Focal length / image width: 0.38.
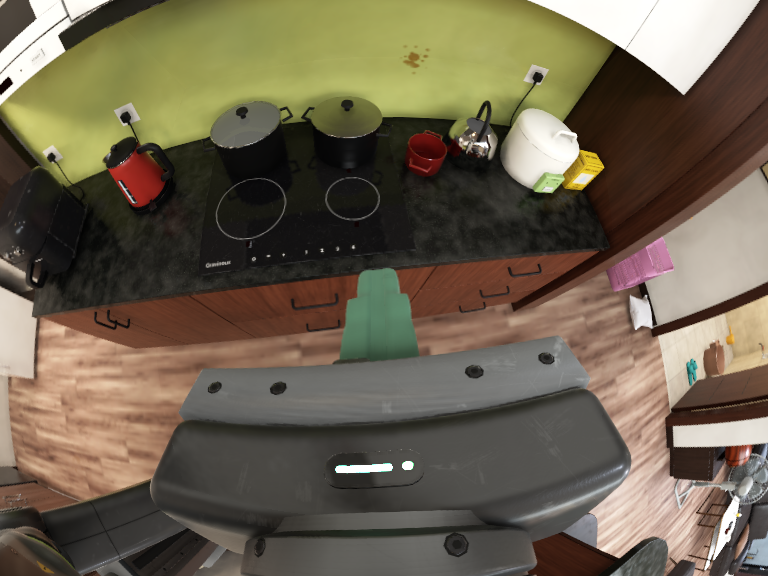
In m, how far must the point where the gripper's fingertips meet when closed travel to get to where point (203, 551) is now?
0.576

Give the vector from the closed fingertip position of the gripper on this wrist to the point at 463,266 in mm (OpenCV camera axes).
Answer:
(245, -64, 710)

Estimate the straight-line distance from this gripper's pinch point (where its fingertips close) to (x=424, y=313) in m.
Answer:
1.296

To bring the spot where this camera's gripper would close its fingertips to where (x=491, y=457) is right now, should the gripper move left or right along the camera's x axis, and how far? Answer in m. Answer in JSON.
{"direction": "right", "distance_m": 0.023}

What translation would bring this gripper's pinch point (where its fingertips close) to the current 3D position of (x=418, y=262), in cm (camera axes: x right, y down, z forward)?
(9.3, -6.5, 60.0)

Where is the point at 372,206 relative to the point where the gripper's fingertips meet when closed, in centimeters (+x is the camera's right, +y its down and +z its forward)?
(-2.9, -22.5, 63.3)

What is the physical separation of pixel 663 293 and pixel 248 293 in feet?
9.411

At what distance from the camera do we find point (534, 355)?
7.0cm

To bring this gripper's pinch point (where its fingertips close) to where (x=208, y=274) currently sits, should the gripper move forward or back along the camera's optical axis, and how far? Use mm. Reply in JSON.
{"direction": "forward", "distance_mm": 511}

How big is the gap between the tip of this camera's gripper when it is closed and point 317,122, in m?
0.732

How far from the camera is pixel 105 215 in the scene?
27.10 inches

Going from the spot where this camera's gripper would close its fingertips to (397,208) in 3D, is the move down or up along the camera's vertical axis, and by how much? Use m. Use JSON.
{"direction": "up", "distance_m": 0.221}

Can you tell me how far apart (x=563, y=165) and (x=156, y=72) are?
4.285 ft

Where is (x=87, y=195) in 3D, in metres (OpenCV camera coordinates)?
(-1.179, -0.368, 0.701)

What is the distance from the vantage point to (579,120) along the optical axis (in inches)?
35.60

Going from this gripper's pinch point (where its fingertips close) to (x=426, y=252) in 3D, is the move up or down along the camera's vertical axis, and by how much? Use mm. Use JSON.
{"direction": "up", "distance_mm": 93}

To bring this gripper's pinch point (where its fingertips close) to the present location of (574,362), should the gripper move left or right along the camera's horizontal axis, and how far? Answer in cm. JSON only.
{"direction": "right", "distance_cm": 5.3}

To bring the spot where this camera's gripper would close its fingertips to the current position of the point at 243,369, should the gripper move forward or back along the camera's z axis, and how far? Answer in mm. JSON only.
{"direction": "back", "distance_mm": 86}

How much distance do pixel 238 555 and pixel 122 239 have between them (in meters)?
1.629

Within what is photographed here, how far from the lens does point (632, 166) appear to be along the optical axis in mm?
721
